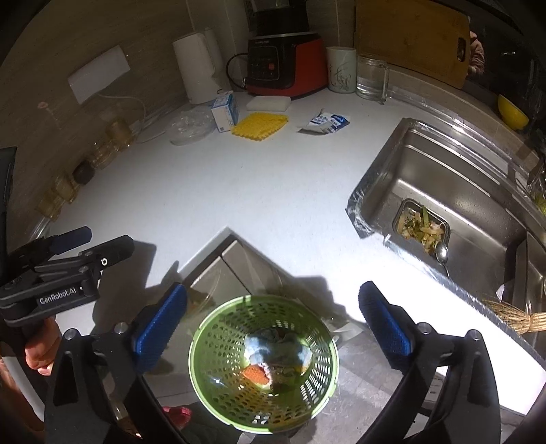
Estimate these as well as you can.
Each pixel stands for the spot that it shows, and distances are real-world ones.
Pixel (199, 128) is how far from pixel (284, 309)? That's roughly 41.9 centimeters.
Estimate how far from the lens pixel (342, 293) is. Roughly 20.1 centimeters from the viewpoint.
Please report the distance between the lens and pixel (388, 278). About 19.9 centimeters from the camera.
